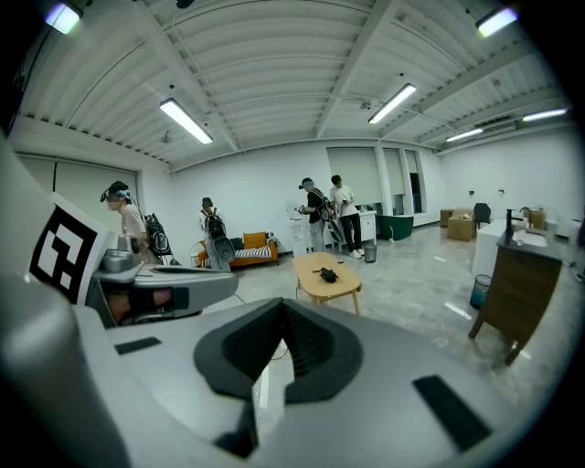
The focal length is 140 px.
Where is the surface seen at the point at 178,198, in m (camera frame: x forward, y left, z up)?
(3.013, 2.708, 0.945)

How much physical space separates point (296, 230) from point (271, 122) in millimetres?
2297

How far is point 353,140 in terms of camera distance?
9.985 ft

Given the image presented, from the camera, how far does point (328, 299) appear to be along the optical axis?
91.5 centimetres

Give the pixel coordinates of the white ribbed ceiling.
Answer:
[275, 64]

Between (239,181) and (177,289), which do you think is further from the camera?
(239,181)

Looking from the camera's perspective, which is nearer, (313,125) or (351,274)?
(351,274)

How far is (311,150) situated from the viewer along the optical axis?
3.033 m

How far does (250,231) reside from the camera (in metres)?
3.229

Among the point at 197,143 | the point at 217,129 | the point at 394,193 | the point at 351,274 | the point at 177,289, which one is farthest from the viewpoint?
the point at 394,193

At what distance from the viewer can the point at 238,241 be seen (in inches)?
124.47

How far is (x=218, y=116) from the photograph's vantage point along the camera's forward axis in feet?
5.634

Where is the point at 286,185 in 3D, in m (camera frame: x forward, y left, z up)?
(3.116, -0.062, 1.173)

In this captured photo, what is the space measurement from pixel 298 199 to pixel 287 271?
5.472 feet

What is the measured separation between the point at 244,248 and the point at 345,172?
3197mm

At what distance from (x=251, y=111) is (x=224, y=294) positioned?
280.8 cm

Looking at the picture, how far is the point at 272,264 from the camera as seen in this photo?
290.0 cm

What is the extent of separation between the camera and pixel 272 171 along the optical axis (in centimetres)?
305.8
